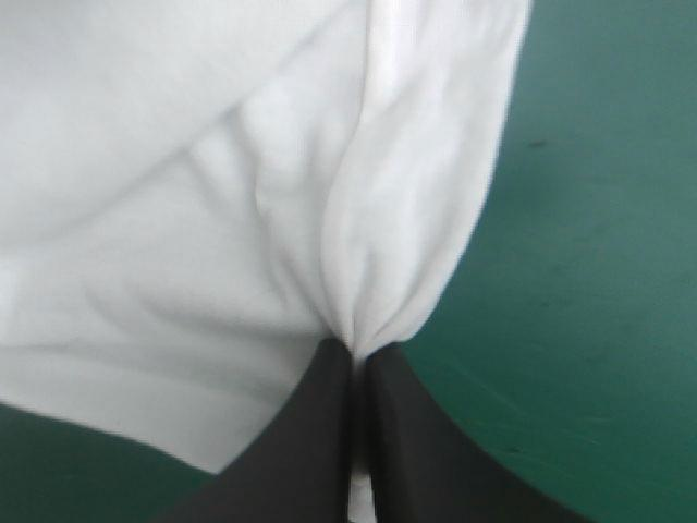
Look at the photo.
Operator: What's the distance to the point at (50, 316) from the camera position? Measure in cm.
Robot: About 15.9 cm from the camera.
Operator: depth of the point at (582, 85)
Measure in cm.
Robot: 13.0 cm from the camera.
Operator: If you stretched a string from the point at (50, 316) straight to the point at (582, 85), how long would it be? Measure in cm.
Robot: My estimate is 15.8 cm.
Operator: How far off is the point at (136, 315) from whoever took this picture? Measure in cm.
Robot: Estimated at 15.8 cm.
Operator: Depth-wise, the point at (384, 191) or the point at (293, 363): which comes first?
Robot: Closer: the point at (384, 191)
